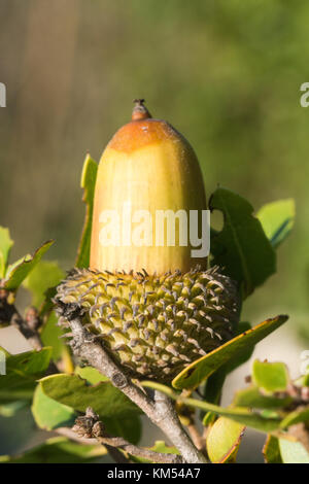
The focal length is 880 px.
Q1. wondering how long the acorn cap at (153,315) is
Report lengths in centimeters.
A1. I make the acorn cap at (153,315) about 2.8 cm.

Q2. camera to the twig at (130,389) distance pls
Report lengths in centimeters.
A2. Maybe 13.3 cm.

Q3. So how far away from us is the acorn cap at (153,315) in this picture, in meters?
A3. About 0.138 m.

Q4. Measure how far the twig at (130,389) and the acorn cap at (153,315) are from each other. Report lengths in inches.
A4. Roughly 0.5 in.

